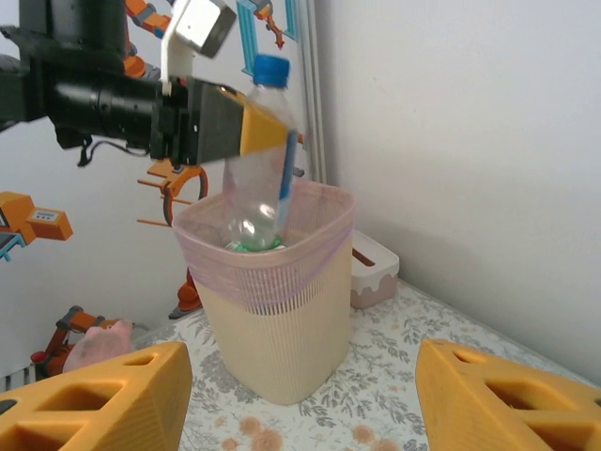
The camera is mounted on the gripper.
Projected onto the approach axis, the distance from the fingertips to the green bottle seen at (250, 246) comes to 0.32 metres.
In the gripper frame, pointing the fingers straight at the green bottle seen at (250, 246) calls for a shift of 0.06 metres to the left and 0.15 metres down.
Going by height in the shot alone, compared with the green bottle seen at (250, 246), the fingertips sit lower.
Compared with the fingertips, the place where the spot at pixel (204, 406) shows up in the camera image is lower.
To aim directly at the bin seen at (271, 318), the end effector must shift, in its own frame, down.
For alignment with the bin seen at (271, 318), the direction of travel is left.
